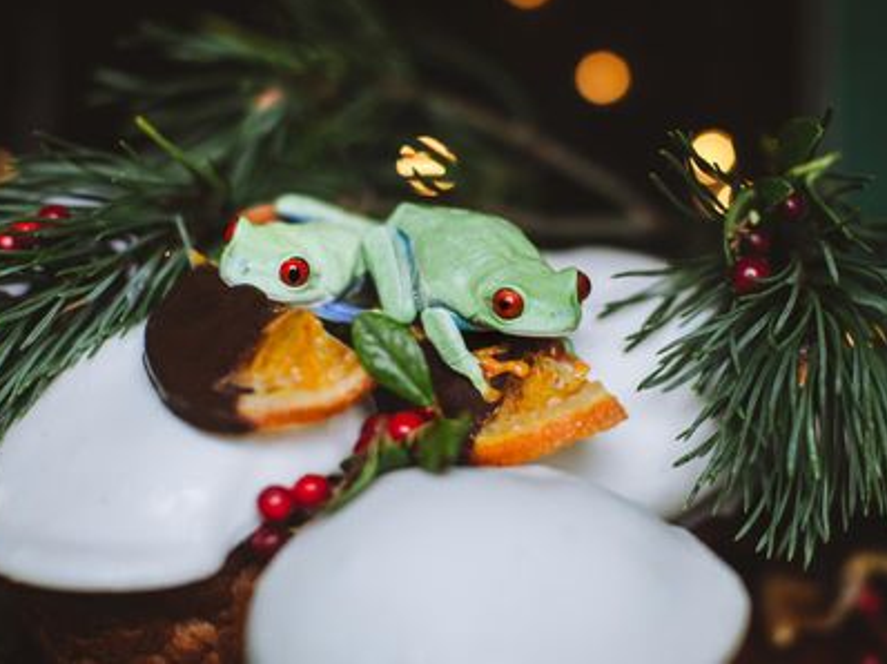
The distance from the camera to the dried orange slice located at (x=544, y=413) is four hundred fifty-five millimetres.
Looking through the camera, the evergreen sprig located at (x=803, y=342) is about four hundred eighty millimetres away.
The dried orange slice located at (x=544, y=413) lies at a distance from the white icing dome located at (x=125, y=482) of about one hundred five millimetres.
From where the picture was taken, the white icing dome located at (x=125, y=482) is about four hundred thirty-eight millimetres away.
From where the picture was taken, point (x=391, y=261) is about four hundred seventy-five millimetres away.
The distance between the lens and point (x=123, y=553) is four hundred thirty-three millimetres.
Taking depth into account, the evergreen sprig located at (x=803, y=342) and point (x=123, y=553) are one hundred eighty-six millimetres apart.
